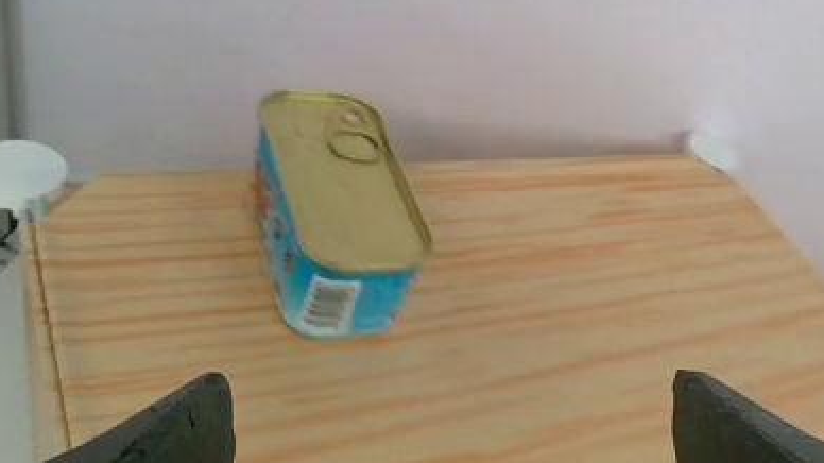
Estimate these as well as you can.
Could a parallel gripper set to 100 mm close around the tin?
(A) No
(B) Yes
B
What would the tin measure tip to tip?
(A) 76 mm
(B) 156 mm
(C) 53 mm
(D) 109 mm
D
